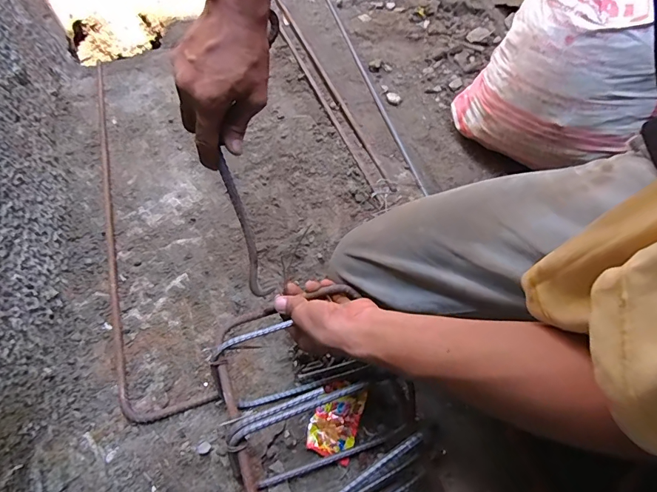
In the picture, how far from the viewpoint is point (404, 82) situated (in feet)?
3.167

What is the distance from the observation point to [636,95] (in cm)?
60.7

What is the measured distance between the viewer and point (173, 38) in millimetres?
1097

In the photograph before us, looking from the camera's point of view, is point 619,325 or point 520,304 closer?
point 619,325

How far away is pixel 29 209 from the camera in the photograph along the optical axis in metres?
0.548

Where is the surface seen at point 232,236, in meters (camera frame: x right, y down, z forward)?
(-0.151, -0.015, 0.661)

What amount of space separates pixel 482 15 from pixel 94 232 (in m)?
1.047

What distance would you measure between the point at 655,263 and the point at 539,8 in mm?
629

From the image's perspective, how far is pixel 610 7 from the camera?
24.10 inches

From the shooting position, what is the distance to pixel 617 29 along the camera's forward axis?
57.1 centimetres

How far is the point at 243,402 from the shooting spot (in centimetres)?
50.2

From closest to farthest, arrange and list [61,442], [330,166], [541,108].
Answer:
[61,442], [541,108], [330,166]

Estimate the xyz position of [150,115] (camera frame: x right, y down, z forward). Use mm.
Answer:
(-367, -270, 869)

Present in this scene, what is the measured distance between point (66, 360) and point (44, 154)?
1.101ft

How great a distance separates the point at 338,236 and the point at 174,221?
0.880 ft

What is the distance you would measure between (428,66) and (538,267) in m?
0.836

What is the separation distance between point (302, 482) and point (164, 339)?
0.248m

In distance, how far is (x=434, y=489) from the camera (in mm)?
464

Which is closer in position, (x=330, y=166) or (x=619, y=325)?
(x=619, y=325)

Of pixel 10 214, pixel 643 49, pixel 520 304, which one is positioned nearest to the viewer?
pixel 520 304

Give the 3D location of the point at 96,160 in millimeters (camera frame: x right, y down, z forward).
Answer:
(-428, -157, 777)

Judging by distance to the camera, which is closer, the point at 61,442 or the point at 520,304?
the point at 520,304

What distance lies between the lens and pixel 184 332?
555 mm
